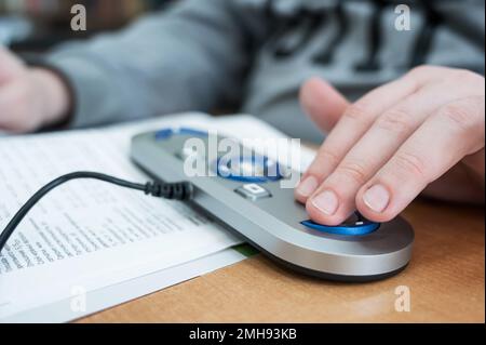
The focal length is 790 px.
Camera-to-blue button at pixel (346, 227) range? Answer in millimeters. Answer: 404 mm
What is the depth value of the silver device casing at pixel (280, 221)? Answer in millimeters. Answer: 409 mm
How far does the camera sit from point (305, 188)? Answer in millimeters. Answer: 434 mm
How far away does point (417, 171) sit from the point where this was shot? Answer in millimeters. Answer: 407 mm
